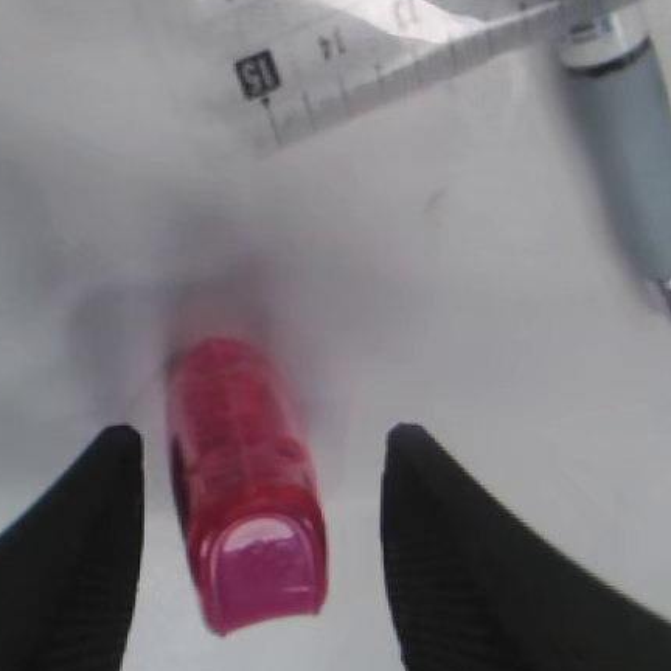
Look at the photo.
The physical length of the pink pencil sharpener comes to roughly 0.042 m.
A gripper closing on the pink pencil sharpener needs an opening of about 0.020 m.
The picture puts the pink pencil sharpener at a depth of 0.099 m.
